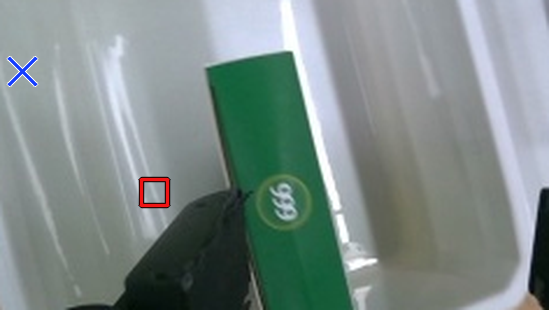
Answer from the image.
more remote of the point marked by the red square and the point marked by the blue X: point marked by the red square
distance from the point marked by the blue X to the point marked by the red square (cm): 9
